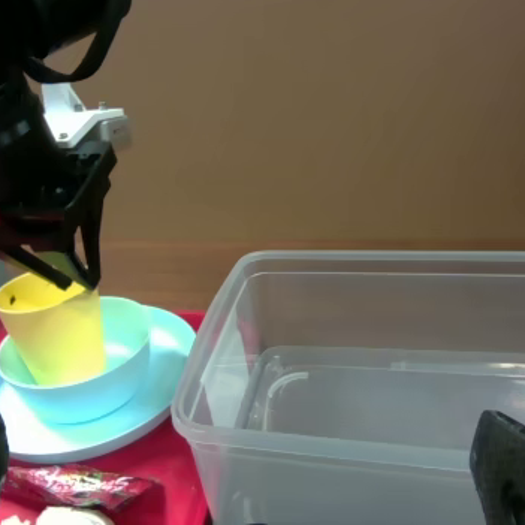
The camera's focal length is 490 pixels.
[request] In a Cartesian frame with y pointing up over the image, would subtracting the y of the yellow cup from the y of the red wrapper give a negative or positive number?
A: negative B: positive
[reply] A
[request] Sorting the image centre and the yellow cup by x ascending, which comes first, the object or the centre?
A: the object B: the centre
[reply] A
